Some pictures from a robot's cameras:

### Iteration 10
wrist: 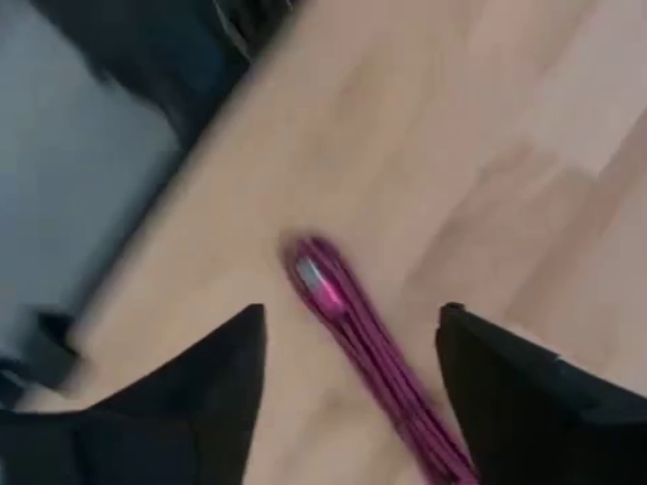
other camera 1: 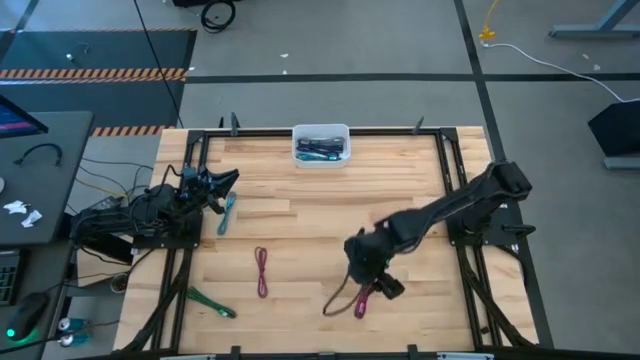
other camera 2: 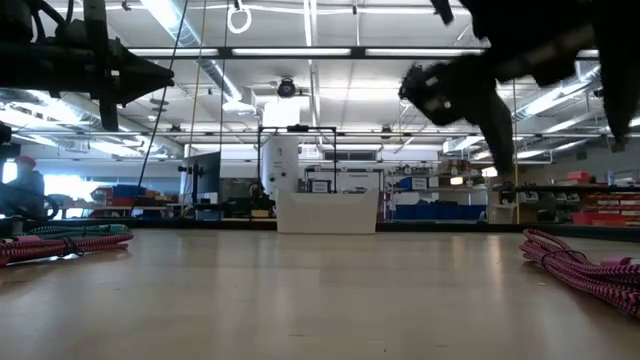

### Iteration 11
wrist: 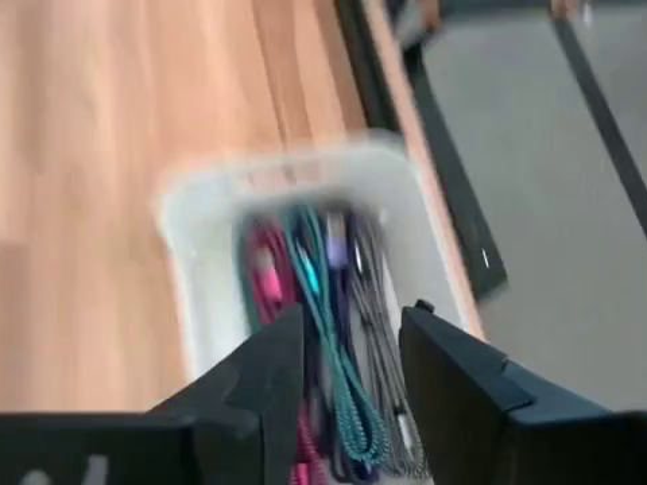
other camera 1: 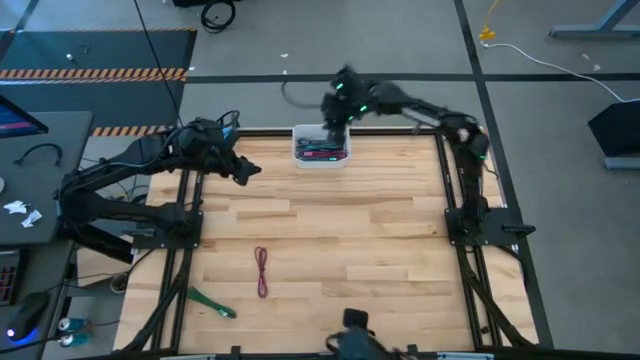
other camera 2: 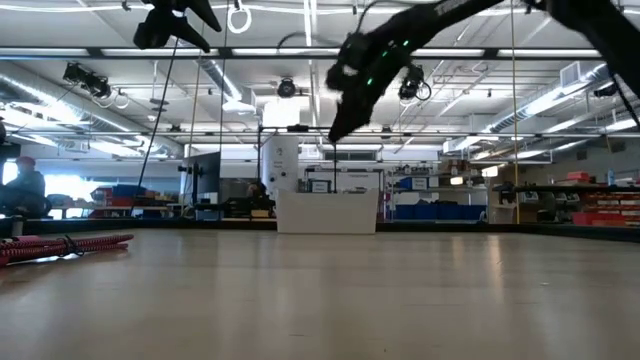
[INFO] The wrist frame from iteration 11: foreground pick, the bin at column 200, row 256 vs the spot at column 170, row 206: the spot at column 170, row 206
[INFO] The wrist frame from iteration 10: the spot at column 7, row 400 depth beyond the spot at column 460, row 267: 7.0 centimeters
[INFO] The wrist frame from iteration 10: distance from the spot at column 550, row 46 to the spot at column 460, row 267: 11.8 centimeters
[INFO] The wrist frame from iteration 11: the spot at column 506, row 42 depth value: 135.8 centimeters
